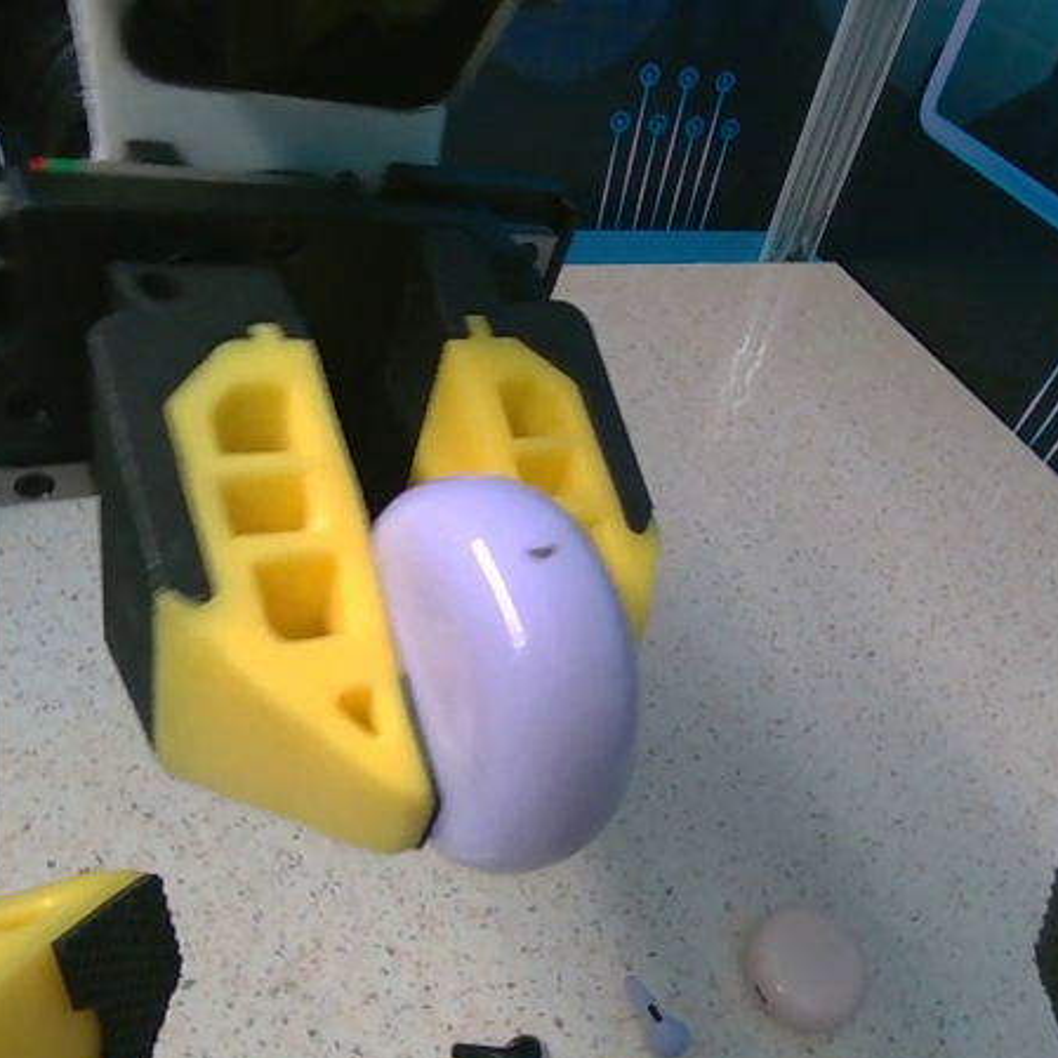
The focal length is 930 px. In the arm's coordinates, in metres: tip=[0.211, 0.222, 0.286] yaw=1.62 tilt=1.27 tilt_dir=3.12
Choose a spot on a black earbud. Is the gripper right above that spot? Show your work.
Black earbud: at (500, 1052)
Where the gripper would land: below the picture
Error right in the picture ~ 0.023 m
Error up in the picture ~ 0.075 m
Picture right, in the arm's axes = (cos(yaw), sin(yaw)) = (cos(1.62), sin(1.62)) = (-0.049, 0.999)
Picture up, in the arm's axes = (-sin(yaw), cos(yaw)) = (-0.999, -0.049)
Move = error right * picture right + error up * picture up = 0.023 * (-0.049, 0.999) + 0.075 * (-0.999, -0.049) = (-0.076, 0.019) m
Target = tip + move = (0.211, 0.222) + (-0.076, 0.019) = (0.135, 0.241) m
Distance to move = sqrt((-0.076)**2 + 0.019**2) = 0.078 m
Lined up (within 0.02 m)? 0.078 >= 0.02, so no
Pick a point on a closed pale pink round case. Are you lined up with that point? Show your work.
Closed pale pink round case: at (804, 971)
Where the gripper would land: below the picture
Error right in the picture ~ 0.141 m
Error up in the picture ~ 0.110 m
Picture right, in the arm's axes = (cos(yaw), sin(yaw)) = (cos(1.62), sin(1.62)) = (-0.049, 0.999)
Picture up, in the arm's axes = (-sin(yaw), cos(yaw)) = (-0.999, -0.049)
Move = error right * picture right + error up * picture up = 0.141 * (-0.049, 0.999) + 0.110 * (-0.999, -0.049) = (-0.117, 0.135) m
Target = tip + move = (0.211, 0.222) + (-0.117, 0.135) = (0.094, 0.357) m
Distance to move = sqrt((-0.117)**2 + 0.135**2) = 0.179 m
Lined up (within 0.02 m)? 0.179 >= 0.02, so no
